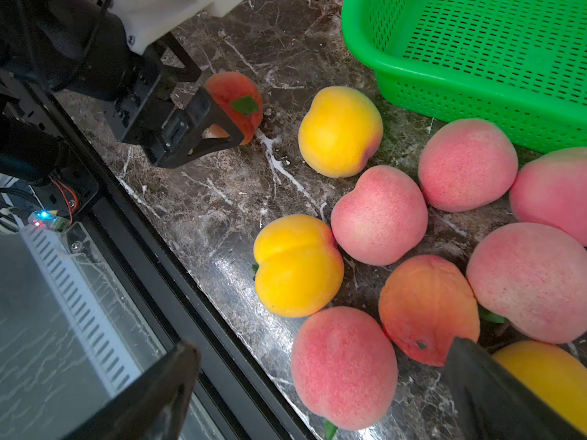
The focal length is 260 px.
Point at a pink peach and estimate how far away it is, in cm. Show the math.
Location: (342, 370)
Opposite edges: (294, 382), (395, 355)
Apparent size = √((395 - 294)² + (382 - 355)²) = 105 px
Real size ≈ 7.7 cm
Distance = focal length · real size / apparent size = 260 · 7.7 / 105 = 19.1 cm
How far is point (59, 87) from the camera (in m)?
0.17
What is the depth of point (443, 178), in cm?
21.9
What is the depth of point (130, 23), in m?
0.18
